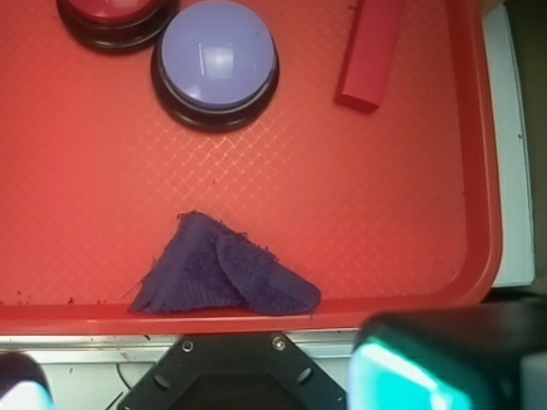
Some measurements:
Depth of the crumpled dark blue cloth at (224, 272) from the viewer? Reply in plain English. Along the camera's viewing axis, the crumpled dark blue cloth at (224, 272) is 0.270 m out.
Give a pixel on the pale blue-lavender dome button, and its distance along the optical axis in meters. (215, 58), 0.269 m
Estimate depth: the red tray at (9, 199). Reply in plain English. The estimated depth of the red tray at (9, 199) from the camera is 0.261 m.
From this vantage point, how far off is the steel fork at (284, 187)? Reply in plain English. I can't spot any steel fork.
